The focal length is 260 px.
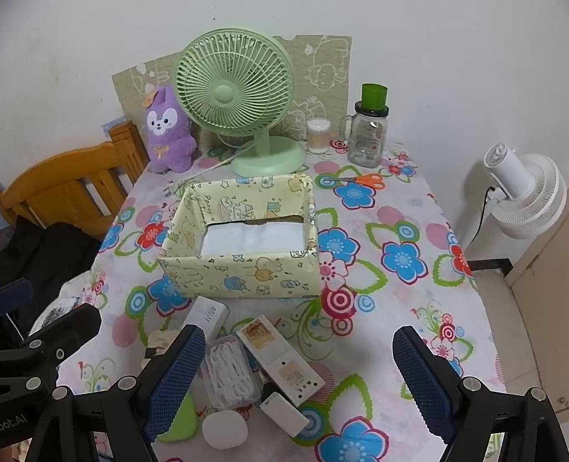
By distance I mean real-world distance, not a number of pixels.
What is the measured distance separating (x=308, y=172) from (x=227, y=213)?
0.220m

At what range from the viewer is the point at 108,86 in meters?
0.508

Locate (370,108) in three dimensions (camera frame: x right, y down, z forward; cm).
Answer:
(16.9, -25.0, 46.9)

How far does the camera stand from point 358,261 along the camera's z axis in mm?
390

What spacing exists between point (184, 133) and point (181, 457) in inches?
24.55

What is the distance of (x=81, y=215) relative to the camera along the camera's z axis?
2.572ft

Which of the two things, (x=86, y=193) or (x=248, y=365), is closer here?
(x=248, y=365)

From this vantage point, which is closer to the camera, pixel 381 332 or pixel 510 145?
pixel 381 332

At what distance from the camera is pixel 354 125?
513 millimetres

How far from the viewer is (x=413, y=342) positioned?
87 millimetres

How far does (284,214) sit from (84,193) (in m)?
0.772

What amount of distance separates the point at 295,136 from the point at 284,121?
52mm

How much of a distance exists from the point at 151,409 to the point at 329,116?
2.214 feet

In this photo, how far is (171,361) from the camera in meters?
0.080

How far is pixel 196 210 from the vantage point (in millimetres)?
406

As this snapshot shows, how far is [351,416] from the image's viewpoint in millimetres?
240

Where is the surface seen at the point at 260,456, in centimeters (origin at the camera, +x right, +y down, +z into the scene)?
(-3.1, 25.1, 21.4)

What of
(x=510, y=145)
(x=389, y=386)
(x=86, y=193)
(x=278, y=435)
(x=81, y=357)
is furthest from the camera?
(x=86, y=193)

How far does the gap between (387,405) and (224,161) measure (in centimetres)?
57.6

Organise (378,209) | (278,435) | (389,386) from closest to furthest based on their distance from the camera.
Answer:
(278,435) < (389,386) < (378,209)

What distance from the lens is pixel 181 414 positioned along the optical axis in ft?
0.805

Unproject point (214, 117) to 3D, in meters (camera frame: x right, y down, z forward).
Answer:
(-0.123, -0.201, 0.422)

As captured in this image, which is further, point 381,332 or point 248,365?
point 381,332
